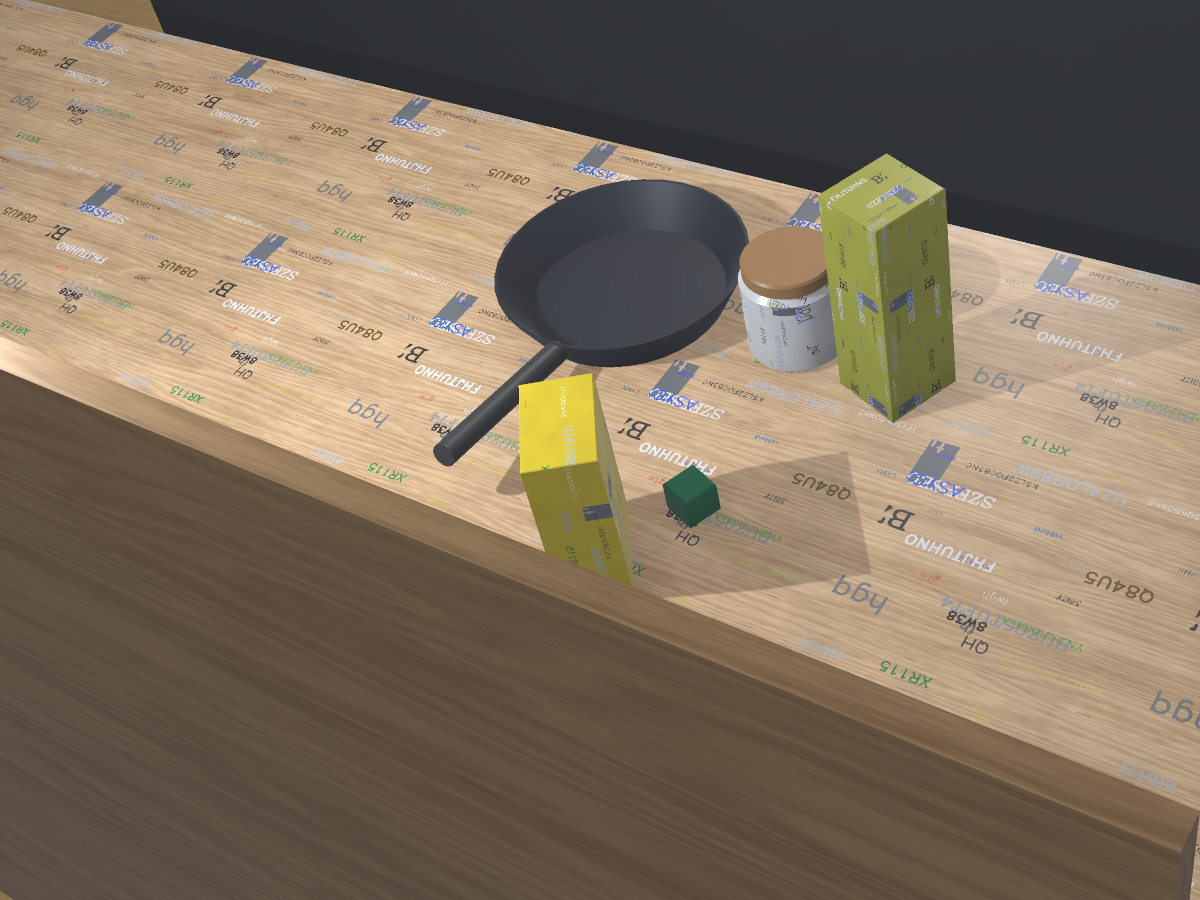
real distance the jar at column 787, row 299 to the cube at column 691, row 496 ... 19 centimetres.
real distance the point at column 568, row 533 to the box at column 889, row 285 ... 32 centimetres.
the box at column 889, row 285 camera range ... 134 centimetres.
